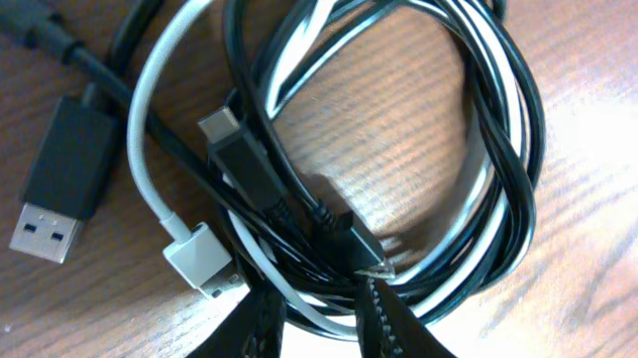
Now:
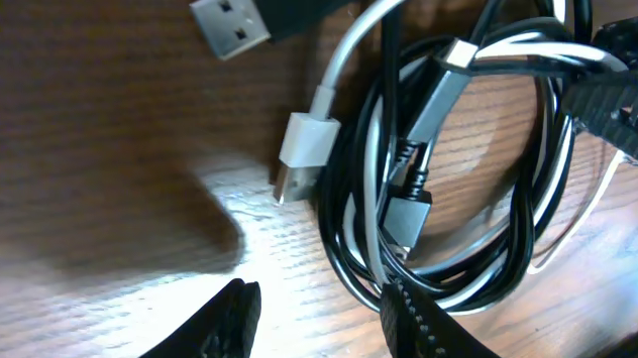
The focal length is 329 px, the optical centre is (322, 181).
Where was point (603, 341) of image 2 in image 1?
out of view
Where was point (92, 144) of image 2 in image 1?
[95, 262]
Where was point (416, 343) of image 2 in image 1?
on the gripper
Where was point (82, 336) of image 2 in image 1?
out of view
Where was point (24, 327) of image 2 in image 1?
out of view
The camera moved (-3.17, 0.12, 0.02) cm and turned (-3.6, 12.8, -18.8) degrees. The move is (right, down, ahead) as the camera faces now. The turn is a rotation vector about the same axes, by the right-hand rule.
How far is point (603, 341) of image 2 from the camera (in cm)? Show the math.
Match in image 1: out of view, so can't triangulate
Depth ≈ 33.2 cm
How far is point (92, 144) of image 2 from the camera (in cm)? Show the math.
Match in image 1: (95, 262)
Lens distortion: small
Corrected for the turn = (95, 262) rotated by (3.6, -12.8, 18.8) degrees = (-48, 149)
Disparity in x = -48 - 92 = -140 px
Pixels from centre = -48 - 322 = -370 px
Depth = (focal length · move right - pixels from centre · move ahead) / disparity = (329 · (-3.17) - (-370) · 0.02) / (-140) = (-1042.93 - (-7.4)) / (-140) = -1035.53 / (-140) = 7.4 cm
